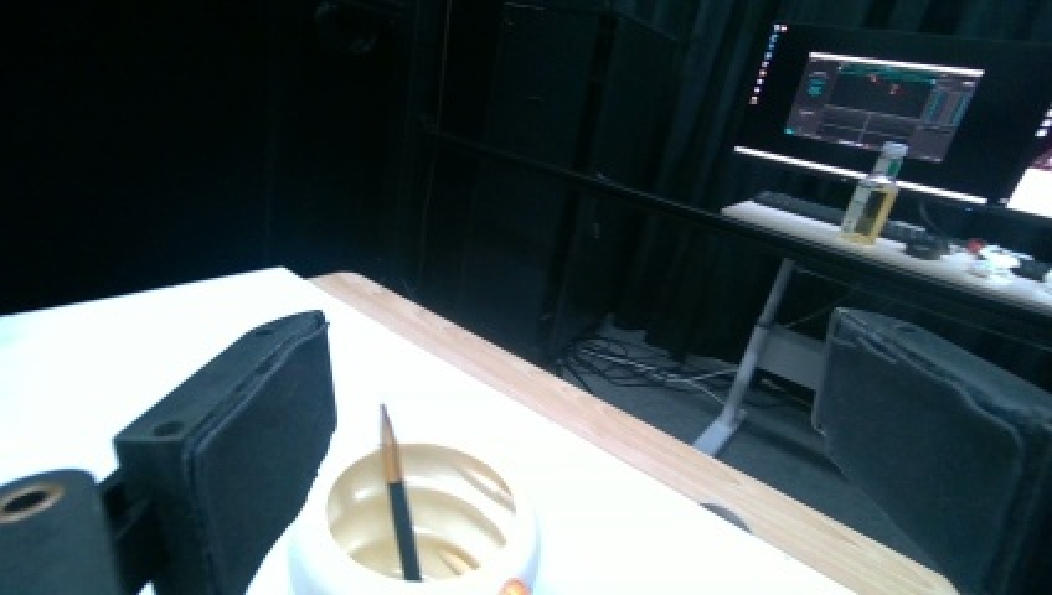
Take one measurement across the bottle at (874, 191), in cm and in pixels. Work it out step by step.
Actual size ≈ 7.5 cm
Edge pixels: (857, 184), (893, 200)
Apparent size = sqrt((893 - 857)^2 + (200 - 184)^2) = 39 px
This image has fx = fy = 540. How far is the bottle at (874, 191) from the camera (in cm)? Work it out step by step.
Distance = focal length * actual size / apparent size = 540 * 7.5 / 39 = 103.8 cm
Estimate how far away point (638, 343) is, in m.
2.261
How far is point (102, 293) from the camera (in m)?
1.107
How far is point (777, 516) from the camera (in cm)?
42.8
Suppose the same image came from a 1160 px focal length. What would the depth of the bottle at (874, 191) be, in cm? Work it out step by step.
Distance = focal length * actual size / apparent size = 1160 * 7.5 / 39 = 223.1 cm
